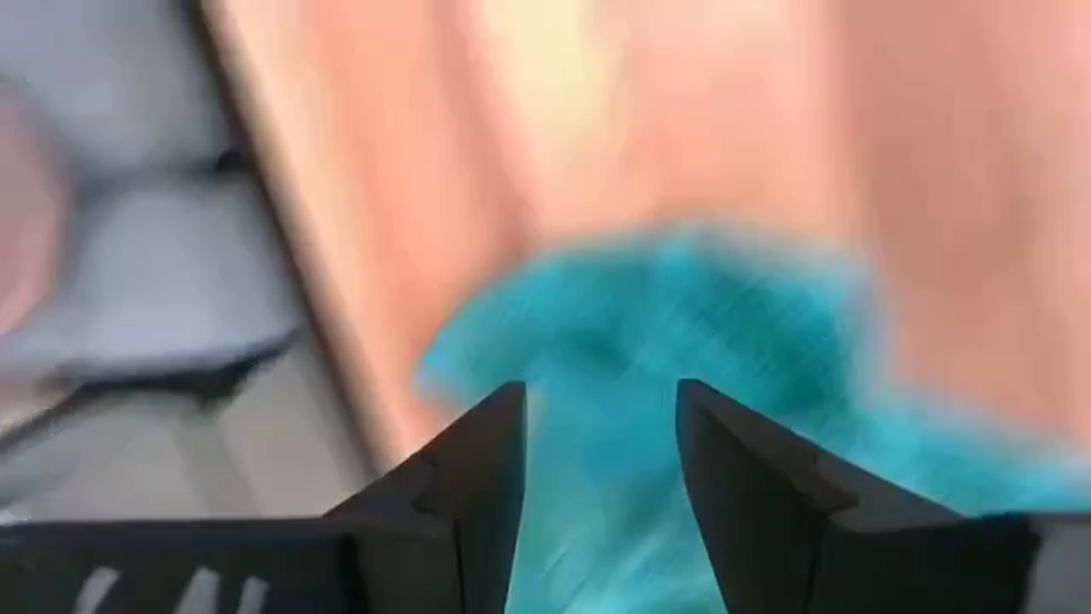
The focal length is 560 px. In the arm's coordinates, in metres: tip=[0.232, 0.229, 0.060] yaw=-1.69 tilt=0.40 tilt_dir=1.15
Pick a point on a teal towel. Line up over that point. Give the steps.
Teal towel: at (682, 343)
Going straight down, the gripper lands at: (670, 323)
Error right in the image ~ 0.004 m
Error up in the image ~ -0.007 m
Image right, in the arm's axes = (cos(yaw), sin(yaw)) = (cos(-1.69), sin(-1.69)) = (-0.119, -0.993)
Image up, in the arm's axes = (-sin(yaw), cos(yaw)) = (0.993, -0.119)
Move = error right * image right + error up * image up = 0.004 * (-0.119, -0.993) + (-0.007) * (0.993, -0.119) = (-0.007, -0.003) m
New position = tip + move = (0.232, 0.229) + (-0.007, -0.003) = (0.225, 0.226) m
Length of the move = sqrt((-0.007)**2 + (-0.003)**2) = 0.008 m
Lined up before the move (within 0.02 m)? 0.008 < 0.02, so yes
